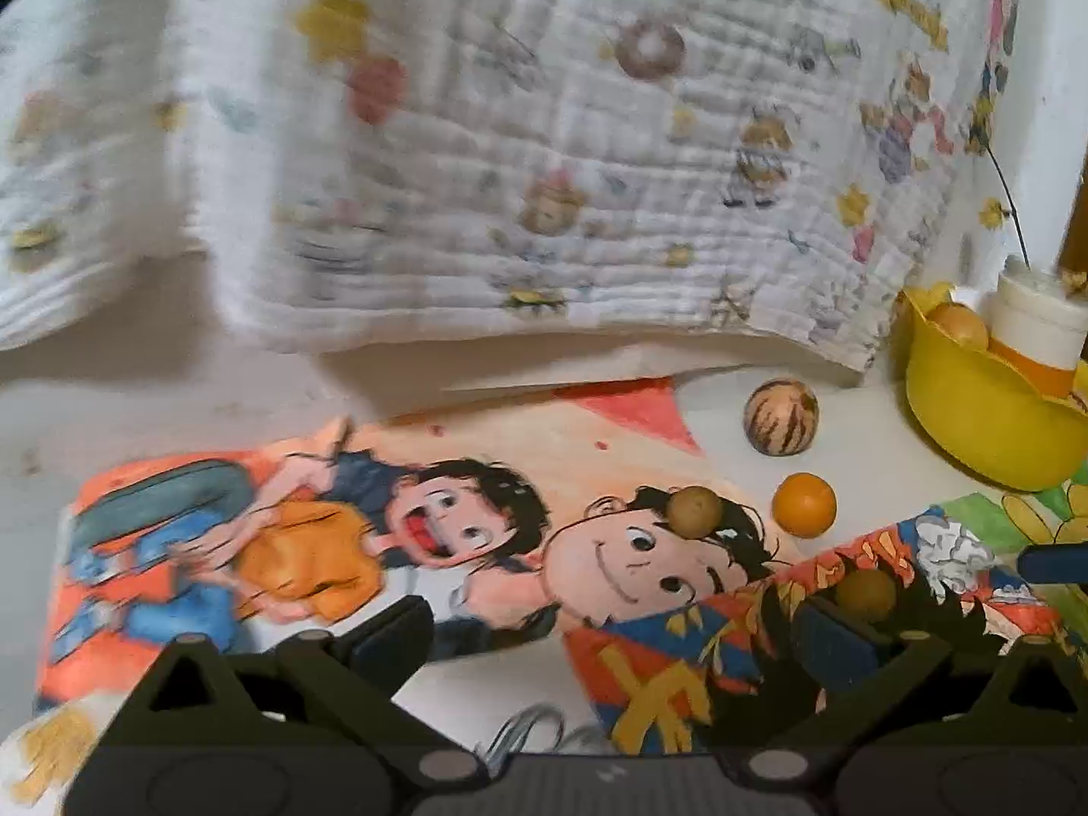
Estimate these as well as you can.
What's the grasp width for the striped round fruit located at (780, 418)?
0.049 metres.
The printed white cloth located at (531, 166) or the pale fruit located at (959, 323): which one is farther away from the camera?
The pale fruit.
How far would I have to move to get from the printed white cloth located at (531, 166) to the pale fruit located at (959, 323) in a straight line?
0.315 metres.
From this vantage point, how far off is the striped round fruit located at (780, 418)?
0.335 metres.
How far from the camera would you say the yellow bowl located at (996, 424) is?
0.322 metres.
